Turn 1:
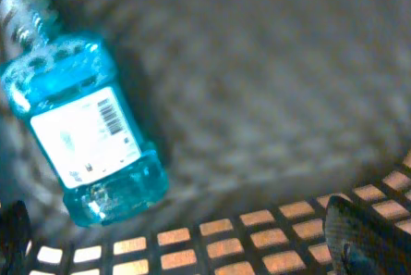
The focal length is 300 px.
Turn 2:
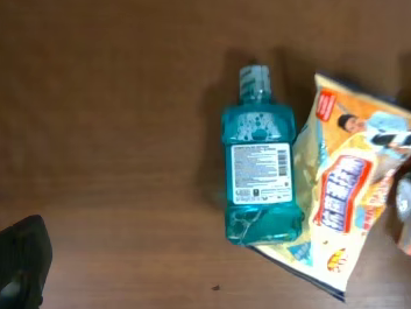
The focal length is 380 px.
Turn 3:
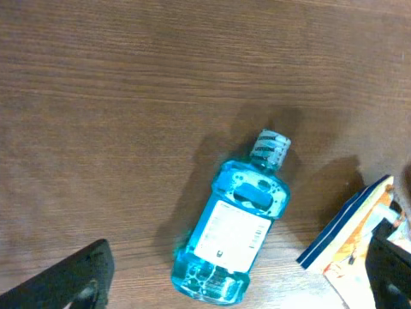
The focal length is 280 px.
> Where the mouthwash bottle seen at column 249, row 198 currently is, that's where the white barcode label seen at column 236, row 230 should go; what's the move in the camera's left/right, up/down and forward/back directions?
Right 1.3 centimeters, up 3.1 centimeters, back 0.1 centimeters
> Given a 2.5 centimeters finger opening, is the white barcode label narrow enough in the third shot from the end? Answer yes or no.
No
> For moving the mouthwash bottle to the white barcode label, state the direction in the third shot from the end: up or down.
Down
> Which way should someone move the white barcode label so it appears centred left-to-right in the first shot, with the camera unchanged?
Right
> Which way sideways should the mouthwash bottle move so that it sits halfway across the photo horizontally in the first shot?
Right
